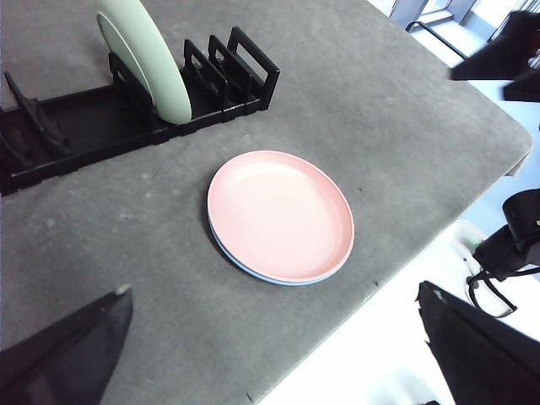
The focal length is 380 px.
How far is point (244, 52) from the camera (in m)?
0.710
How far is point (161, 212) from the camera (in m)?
0.485
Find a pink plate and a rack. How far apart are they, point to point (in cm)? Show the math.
Pink plate: at (280, 215), depth ≈ 52.5 cm
Rack: at (77, 126), depth ≈ 51.6 cm
Offset across the image ≈ 29.7 cm
Depth offset = 52.5 − 51.6 = 0.9 cm
Distance = √(offset across the image² + depth offset²) = √(29.7² + 0.9²) = 29.7 cm
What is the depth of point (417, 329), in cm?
49.5
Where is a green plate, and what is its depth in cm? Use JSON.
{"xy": [144, 59], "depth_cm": 41.7}
